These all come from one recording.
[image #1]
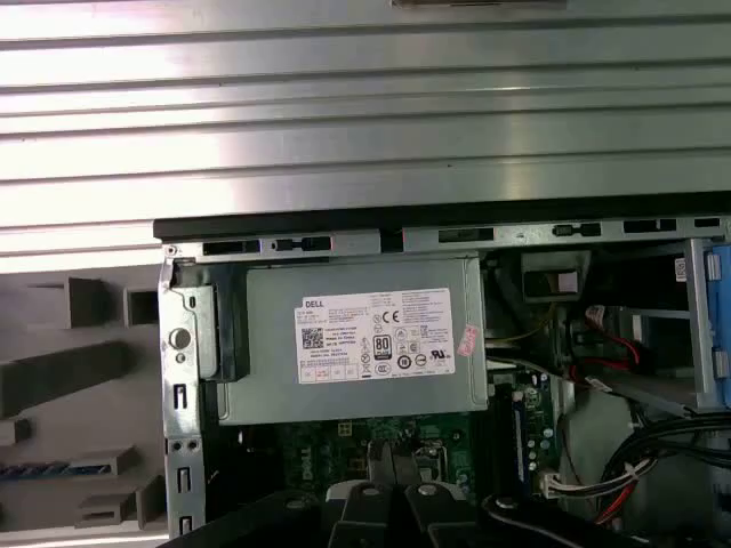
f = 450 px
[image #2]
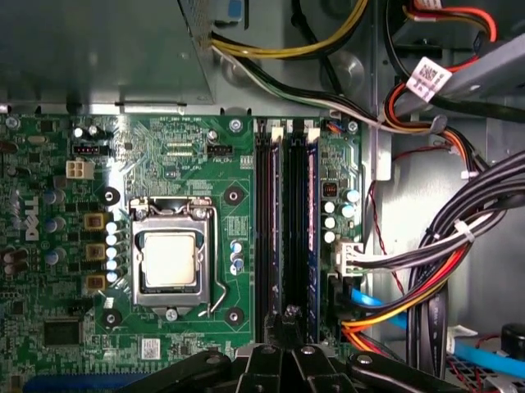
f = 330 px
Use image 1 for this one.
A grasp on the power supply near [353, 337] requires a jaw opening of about eight centimetres.
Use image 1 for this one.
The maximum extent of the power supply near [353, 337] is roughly twelve centimetres.
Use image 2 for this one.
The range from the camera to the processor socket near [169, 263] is nineteen centimetres.
